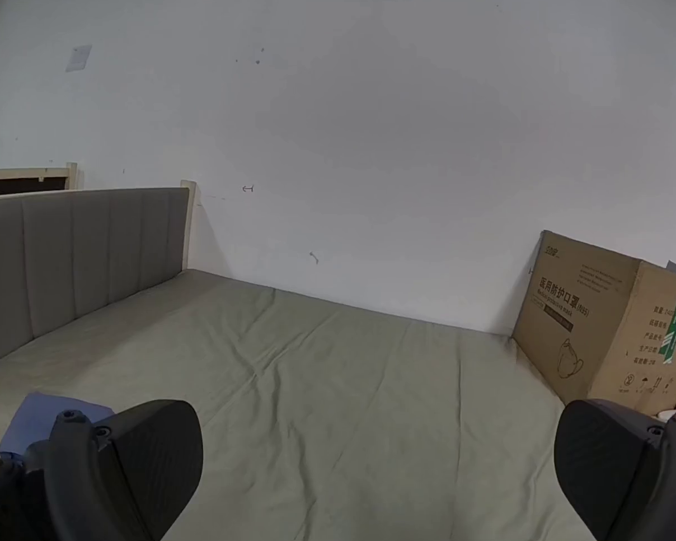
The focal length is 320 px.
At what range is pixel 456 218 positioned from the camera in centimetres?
119.5

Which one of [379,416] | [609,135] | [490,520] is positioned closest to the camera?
[490,520]

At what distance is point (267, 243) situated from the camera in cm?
131.6

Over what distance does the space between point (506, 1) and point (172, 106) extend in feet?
5.219

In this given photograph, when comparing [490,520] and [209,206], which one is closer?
[490,520]

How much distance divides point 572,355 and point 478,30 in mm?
1313

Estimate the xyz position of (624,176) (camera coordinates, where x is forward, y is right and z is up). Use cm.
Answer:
(102.6, 132.1, 43.0)

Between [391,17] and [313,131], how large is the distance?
599 mm

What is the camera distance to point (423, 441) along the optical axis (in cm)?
59.3

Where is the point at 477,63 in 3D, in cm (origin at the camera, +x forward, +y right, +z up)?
(102.7, 54.6, 84.6)

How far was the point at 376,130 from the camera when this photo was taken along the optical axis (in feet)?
3.790

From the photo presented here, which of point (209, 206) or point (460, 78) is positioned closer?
point (460, 78)

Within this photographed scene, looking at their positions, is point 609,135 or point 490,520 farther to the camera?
point 609,135

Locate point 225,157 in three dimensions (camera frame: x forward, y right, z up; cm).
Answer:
(125.4, -48.9, 47.0)

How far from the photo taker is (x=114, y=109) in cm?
126.3

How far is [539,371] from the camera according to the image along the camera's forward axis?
3.140 ft

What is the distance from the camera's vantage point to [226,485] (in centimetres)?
41.9

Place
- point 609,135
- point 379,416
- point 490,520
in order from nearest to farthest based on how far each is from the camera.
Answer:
point 490,520, point 379,416, point 609,135

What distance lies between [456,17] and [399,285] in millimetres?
1187

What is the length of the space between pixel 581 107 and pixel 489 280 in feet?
2.963

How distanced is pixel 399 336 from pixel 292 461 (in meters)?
0.681

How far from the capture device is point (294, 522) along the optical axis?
37.8 centimetres

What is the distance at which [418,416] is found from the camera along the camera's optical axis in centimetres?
67.3
